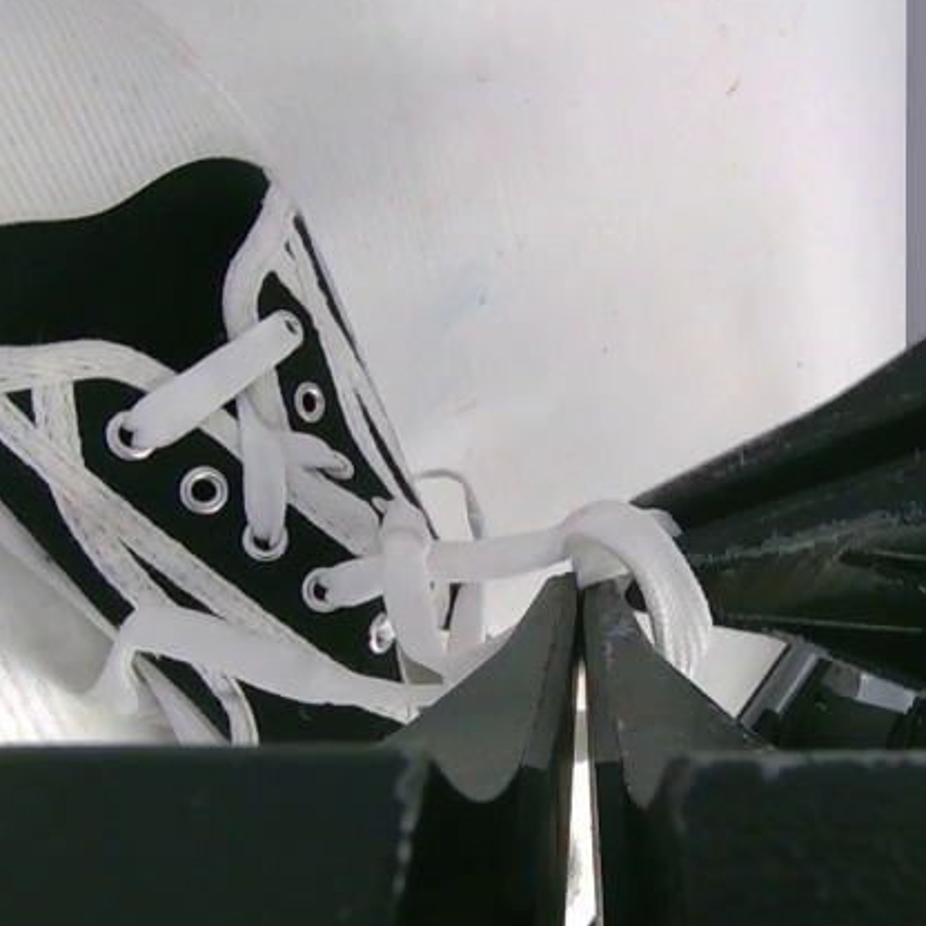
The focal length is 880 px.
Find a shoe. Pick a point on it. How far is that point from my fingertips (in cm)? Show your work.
Where the fingertips would meet: pixel (580, 597), depth ~ 14.9 cm
Shoe: pixel (121, 372), depth ~ 15.3 cm
Forward = object depth - fingertip depth = 15.3 - 14.9 = 0.4 cm
Right of the fingertips ~ -8.1 cm
Down from the fingertips ~ -3.9 cm
Total distance = sqrt(forward**2 + right**2 + down**2) = sqrt(0.4**2 + (-8.1)**2 + (-3.9)**2) = 9.0 cm
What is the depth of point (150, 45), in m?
0.160
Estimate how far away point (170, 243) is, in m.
0.165
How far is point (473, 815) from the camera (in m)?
0.042
